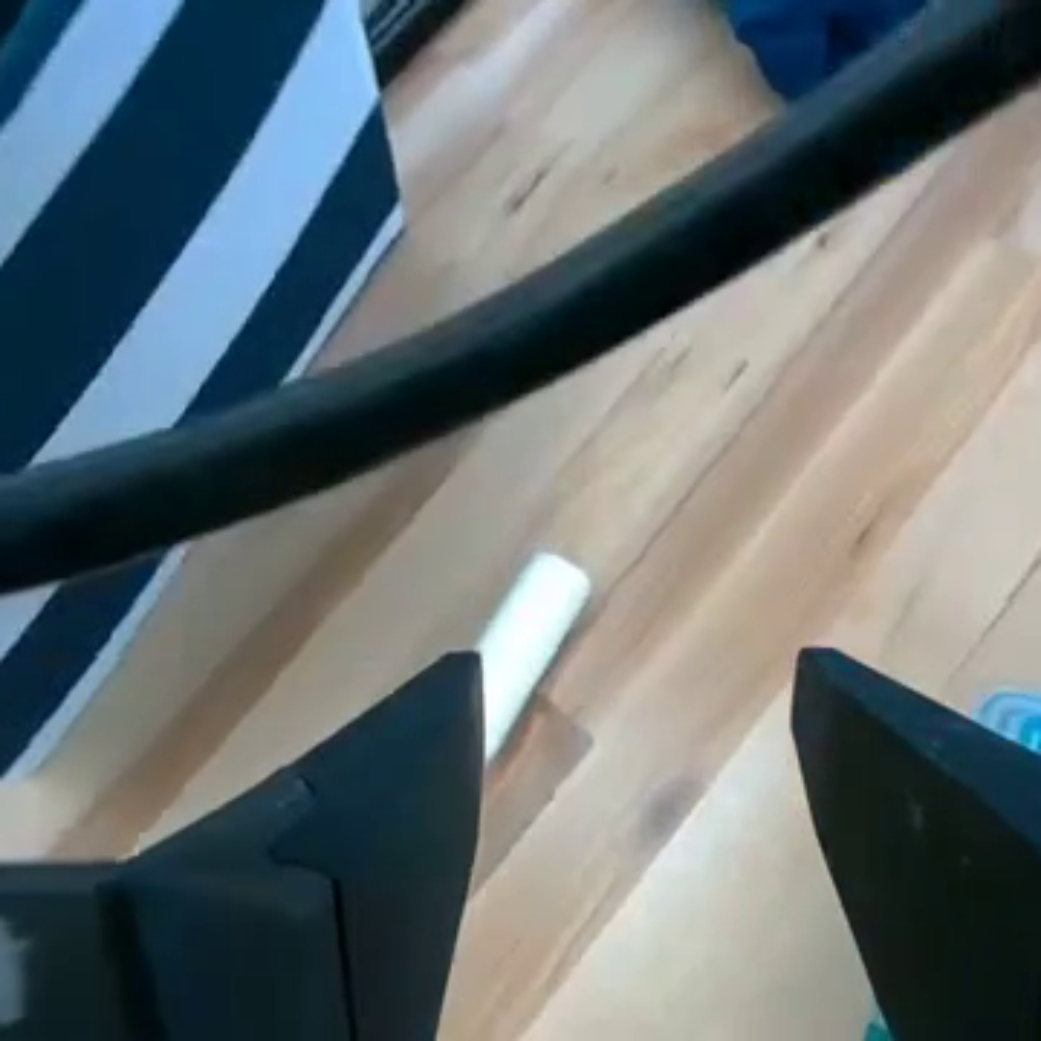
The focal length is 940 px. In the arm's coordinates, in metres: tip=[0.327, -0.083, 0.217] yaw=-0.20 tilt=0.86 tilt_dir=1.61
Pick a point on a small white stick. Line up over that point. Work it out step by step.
Small white stick: pixel (533, 626)
Where the gripper would land: (786, 901)
Gap right in the image ≈ -0.084 m
Gap up in the image ≈ 0.102 m
Image right, in the arm's axes = (cos(yaw), sin(yaw)) = (cos(-0.20), sin(-0.20)) = (0.980, -0.199)
Image up, in the arm's axes = (-sin(yaw), cos(yaw)) = (0.199, 0.980)
Move = gap right × image right + gap up × image up = -0.084 × (0.980, -0.199) + 0.102 × (0.199, 0.980) = (-0.062, 0.117) m
Goal = tip + move = (0.327, -0.083) + (-0.062, 0.117) = (0.265, 0.034) m
Length of the move = √((-0.062)² + 0.117²) = 0.132 m
Already lined up (within 0.02 m)? 0.132 ≥ 0.02, so no
